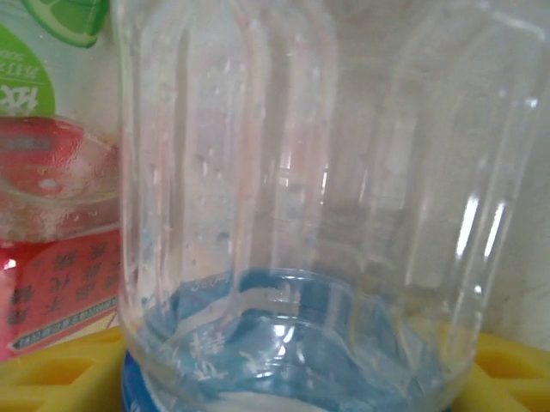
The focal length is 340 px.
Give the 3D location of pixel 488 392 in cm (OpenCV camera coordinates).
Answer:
(3.7, 3.2, 5.7)

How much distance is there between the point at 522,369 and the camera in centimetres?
6.7

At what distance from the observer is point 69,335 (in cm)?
11.2

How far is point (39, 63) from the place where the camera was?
0.110 m

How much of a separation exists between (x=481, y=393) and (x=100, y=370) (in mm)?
70

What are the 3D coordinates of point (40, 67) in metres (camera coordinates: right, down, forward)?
(-0.076, -0.046, 0.111)

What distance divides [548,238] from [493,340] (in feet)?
0.088

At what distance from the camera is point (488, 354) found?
2.74 inches

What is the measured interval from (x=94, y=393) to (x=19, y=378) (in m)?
0.015

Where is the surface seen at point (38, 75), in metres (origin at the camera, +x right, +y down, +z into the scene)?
(-0.077, -0.044, 0.111)

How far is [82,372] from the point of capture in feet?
0.214

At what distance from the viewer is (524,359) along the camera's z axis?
0.222 ft

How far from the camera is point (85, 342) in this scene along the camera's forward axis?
0.076 metres

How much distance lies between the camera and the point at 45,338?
0.341 feet

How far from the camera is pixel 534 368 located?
6.5 centimetres
